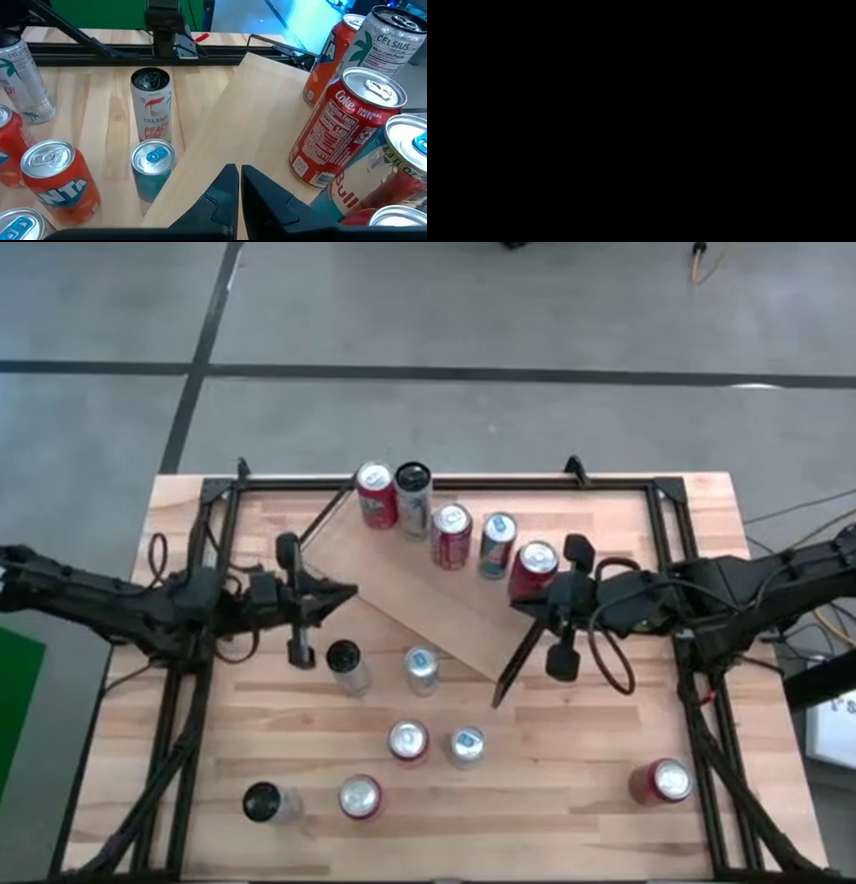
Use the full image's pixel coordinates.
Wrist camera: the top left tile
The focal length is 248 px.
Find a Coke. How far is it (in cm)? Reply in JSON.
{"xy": [344, 126], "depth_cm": 20.4}
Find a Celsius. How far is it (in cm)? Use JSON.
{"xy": [150, 103], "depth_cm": 34.7}
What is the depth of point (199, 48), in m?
0.672
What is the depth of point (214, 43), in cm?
75.1
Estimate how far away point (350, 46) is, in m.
0.258
